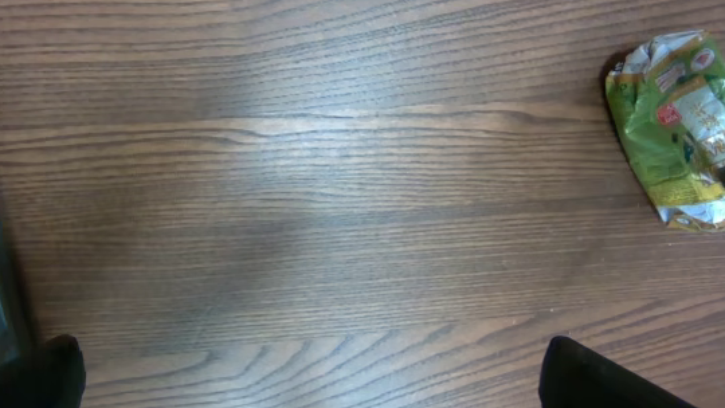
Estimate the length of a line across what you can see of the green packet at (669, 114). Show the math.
Physical size ≈ 13.9 cm
Endpoints: (669, 35), (669, 224)
Size in the image = 224 - 35 = 189 px
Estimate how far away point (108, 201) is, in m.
0.286
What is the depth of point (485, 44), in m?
0.306
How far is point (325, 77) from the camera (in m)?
0.294
